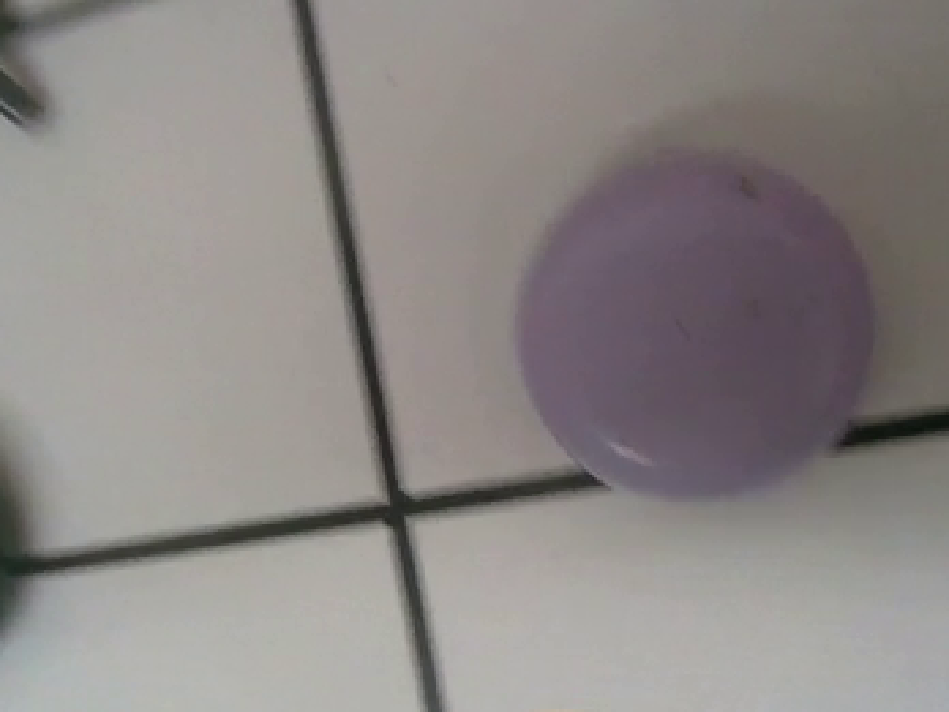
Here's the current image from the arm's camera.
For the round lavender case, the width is five centimetres.
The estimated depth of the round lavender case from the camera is fifteen centimetres.
